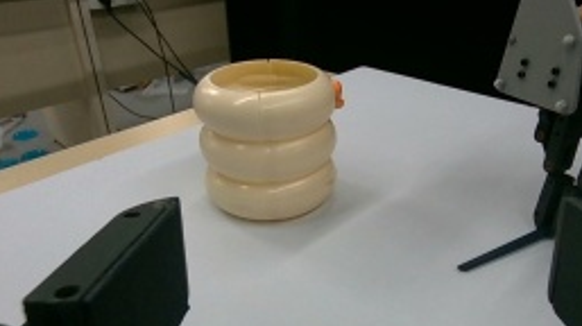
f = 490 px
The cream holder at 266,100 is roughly 98 millimeters across.
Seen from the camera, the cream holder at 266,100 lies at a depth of 322 millimeters.
